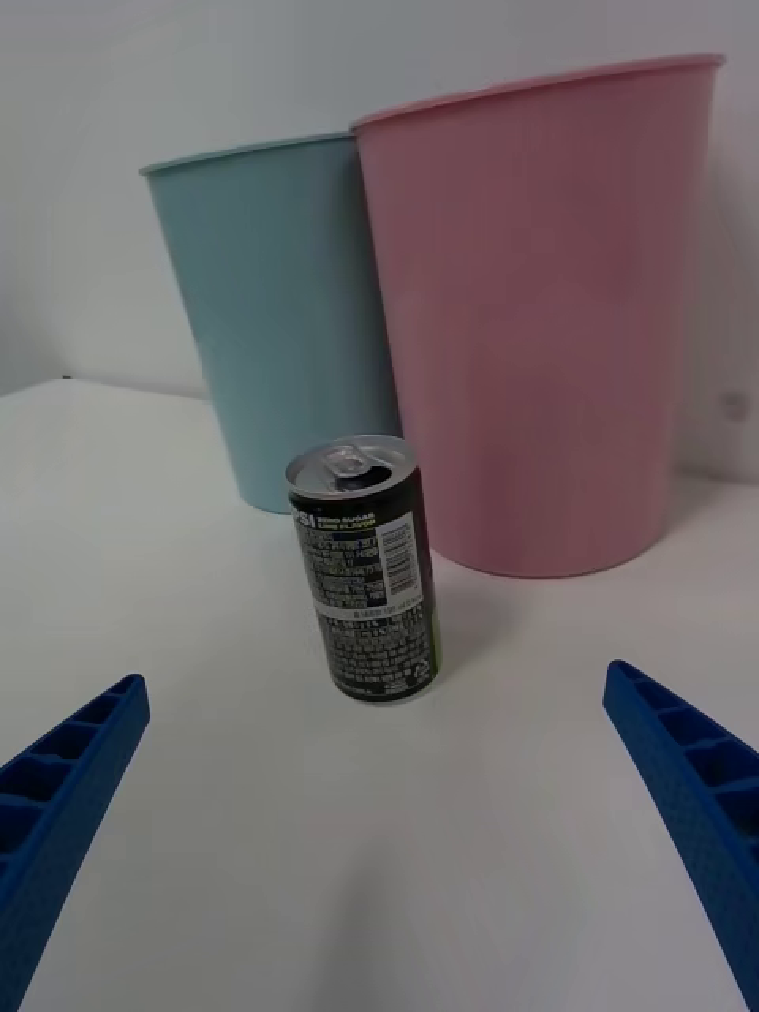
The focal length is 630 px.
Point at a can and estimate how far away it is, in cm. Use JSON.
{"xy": [359, 522], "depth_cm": 22.2}
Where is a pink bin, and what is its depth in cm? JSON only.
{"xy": [533, 279], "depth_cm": 25.3}
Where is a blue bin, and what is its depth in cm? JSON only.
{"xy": [277, 275], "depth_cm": 34.0}
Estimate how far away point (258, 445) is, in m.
0.404
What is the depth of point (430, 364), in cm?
29.6
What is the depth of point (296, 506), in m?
0.230
